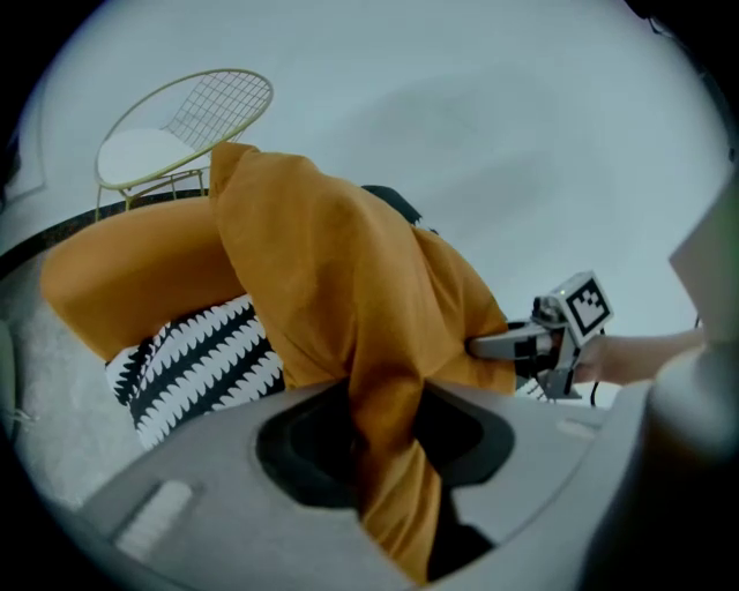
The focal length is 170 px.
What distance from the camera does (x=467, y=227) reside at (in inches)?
18.65

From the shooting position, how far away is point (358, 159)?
482mm

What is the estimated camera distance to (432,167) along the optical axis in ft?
1.42

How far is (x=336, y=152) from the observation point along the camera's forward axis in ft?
1.60

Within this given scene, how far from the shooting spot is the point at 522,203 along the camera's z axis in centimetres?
38.3

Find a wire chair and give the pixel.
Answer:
(173, 126)

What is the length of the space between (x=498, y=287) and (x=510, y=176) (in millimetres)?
350

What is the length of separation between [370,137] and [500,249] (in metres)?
0.54

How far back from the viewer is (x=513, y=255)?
449mm

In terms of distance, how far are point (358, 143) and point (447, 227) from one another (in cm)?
40.2

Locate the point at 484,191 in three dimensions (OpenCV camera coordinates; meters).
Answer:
(0.311, -0.306, 0.413)

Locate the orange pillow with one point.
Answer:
(346, 300)

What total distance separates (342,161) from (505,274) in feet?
2.15

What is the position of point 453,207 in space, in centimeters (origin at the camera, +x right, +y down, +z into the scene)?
(22.7, -26.6, 46.3)

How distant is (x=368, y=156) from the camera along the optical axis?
46.9 centimetres

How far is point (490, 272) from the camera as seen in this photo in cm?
49.7
